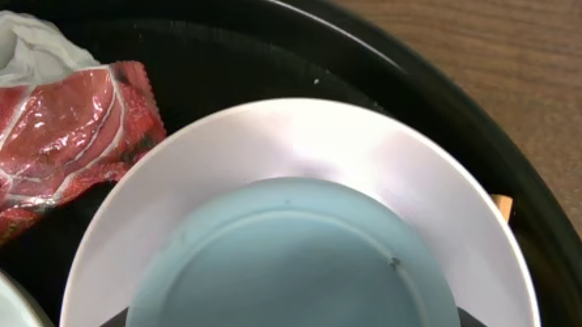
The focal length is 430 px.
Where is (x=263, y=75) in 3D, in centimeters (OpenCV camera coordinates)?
(-1.1, -3.5, 17.1)

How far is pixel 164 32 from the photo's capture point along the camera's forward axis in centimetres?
17.7

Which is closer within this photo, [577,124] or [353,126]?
[353,126]

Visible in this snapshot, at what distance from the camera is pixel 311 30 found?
15.9 centimetres

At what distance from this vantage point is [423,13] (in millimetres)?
178

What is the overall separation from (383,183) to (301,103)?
0.107 feet

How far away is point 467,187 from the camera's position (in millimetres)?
107

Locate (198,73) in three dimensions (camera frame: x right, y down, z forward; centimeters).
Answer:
(-3.8, -3.6, 17.2)

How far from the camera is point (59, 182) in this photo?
5.75 inches

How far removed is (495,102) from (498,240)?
8.2 centimetres

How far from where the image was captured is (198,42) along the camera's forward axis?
175 mm

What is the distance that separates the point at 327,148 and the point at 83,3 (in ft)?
0.406

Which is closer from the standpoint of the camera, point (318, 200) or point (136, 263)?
point (318, 200)

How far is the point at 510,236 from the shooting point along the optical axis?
103 millimetres

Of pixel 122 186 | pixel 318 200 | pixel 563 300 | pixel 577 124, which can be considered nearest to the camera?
pixel 318 200

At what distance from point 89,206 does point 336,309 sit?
4.99 inches

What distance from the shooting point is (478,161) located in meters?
0.145

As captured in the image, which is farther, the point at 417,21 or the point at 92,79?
the point at 417,21

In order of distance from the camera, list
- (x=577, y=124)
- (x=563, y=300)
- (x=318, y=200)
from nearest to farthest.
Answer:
(x=318, y=200) → (x=563, y=300) → (x=577, y=124)

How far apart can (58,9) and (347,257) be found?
0.541 ft

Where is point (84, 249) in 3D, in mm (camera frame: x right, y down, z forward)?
(-56, 23, 113)

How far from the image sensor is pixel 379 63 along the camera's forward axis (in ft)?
0.504

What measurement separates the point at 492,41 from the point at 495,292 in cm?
11.1
